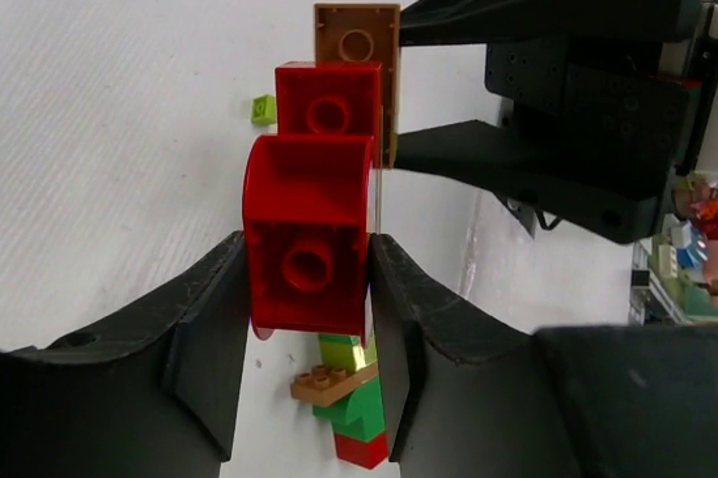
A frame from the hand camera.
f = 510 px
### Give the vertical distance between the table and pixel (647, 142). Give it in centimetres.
22.3 cm

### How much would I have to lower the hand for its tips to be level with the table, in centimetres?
15.8 cm

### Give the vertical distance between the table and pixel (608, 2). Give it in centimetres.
22.3 cm

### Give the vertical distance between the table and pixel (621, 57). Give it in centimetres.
21.7 cm

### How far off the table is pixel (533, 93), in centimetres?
17.8 cm

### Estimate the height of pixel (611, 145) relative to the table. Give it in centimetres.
20.9 cm

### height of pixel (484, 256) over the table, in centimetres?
0.0 cm

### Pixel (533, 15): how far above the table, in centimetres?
20.0 cm

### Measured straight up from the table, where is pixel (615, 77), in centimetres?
21.6 cm

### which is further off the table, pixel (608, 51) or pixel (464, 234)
pixel (608, 51)

